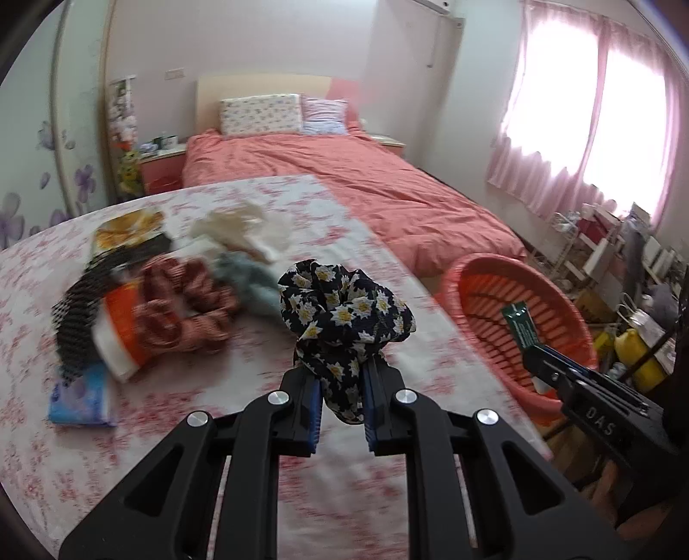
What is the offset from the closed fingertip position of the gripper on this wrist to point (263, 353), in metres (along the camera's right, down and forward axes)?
(-0.063, 0.022, 0.067)

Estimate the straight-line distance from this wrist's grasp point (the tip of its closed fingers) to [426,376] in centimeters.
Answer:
10.9

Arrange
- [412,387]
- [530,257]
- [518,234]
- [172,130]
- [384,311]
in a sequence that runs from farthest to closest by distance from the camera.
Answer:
1. [518,234]
2. [530,257]
3. [172,130]
4. [412,387]
5. [384,311]

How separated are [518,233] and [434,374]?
8.660ft

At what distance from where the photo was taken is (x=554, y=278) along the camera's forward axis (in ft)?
5.315

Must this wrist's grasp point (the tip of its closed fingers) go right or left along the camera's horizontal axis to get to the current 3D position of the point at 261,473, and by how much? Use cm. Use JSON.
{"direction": "left", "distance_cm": 1.8}

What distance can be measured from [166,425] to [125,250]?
7.74 inches

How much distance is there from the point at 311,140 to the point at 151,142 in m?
1.369

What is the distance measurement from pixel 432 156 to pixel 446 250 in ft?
8.587

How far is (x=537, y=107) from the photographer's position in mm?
1539

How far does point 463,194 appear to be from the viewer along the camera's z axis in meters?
2.688

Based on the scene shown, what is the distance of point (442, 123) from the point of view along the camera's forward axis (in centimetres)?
261.4

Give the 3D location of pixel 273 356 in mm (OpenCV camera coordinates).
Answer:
(-54, 58, 197)

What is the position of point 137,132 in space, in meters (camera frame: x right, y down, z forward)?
(-1.767, -1.283, 1.486)

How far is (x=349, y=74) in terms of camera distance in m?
2.020

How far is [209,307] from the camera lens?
18.8cm

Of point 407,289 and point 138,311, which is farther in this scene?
point 407,289

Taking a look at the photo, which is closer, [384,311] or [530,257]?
[384,311]

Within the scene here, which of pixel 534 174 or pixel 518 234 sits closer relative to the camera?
pixel 534 174

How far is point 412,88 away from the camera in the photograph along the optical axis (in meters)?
2.364

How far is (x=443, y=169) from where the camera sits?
2.821 metres

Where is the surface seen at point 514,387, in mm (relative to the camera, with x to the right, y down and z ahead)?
(167, 103, 205)

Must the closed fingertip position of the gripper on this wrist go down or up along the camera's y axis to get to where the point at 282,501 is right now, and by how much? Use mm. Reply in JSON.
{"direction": "down", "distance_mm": 98}

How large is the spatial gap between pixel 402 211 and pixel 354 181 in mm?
386

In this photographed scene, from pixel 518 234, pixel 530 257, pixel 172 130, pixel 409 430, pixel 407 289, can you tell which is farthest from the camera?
pixel 518 234

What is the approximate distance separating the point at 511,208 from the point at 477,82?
146.9 cm

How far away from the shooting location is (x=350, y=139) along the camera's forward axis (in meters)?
1.978
